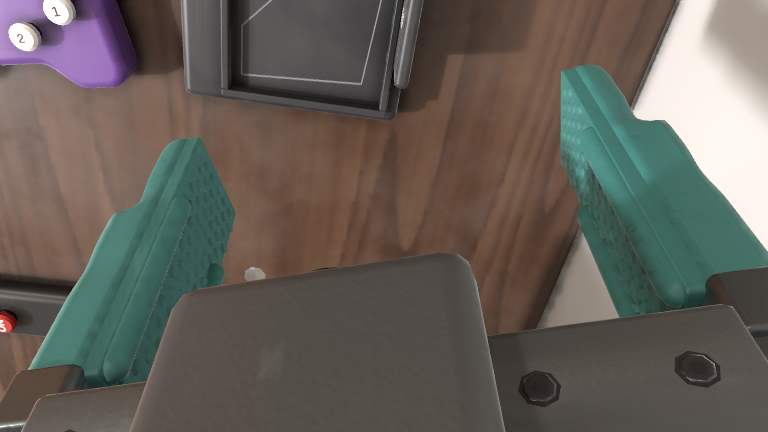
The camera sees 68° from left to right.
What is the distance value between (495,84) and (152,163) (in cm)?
21.8

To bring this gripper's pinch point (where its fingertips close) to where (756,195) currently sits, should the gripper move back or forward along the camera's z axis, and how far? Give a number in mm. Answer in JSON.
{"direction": "forward", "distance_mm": 77}

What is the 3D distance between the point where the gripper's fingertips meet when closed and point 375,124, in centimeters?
19.2

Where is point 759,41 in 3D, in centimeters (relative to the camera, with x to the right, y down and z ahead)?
(16.0, -7.4, 24.3)

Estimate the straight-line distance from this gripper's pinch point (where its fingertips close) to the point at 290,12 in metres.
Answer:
0.167

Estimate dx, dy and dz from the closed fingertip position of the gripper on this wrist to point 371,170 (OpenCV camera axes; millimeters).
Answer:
(-8, -10, 207)

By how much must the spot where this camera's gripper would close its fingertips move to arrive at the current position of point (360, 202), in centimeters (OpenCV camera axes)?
(-1.6, 1.0, 22.1)

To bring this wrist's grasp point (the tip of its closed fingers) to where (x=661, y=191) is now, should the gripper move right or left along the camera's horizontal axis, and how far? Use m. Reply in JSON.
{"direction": "right", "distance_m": 0.049}

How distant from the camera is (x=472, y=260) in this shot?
406 millimetres

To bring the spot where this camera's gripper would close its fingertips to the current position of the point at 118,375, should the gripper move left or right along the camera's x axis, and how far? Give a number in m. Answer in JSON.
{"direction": "left", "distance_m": 0.046}

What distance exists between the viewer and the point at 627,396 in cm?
6.4

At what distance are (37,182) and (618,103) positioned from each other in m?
0.368

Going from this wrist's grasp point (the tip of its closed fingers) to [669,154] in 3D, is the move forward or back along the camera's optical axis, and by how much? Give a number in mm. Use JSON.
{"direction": "back", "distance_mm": 48}

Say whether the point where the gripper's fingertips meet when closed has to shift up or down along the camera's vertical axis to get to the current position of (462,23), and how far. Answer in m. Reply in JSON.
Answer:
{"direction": "up", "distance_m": 0.086}

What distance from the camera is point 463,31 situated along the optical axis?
31.4 centimetres

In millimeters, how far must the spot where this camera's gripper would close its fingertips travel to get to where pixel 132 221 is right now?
67

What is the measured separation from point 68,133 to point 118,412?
1.066ft

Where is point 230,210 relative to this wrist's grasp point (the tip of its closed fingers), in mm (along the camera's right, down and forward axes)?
(-44, 17, 7)

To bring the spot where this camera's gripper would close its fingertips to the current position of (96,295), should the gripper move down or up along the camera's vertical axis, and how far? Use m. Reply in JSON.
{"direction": "down", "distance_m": 0.034}

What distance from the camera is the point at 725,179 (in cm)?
25.4
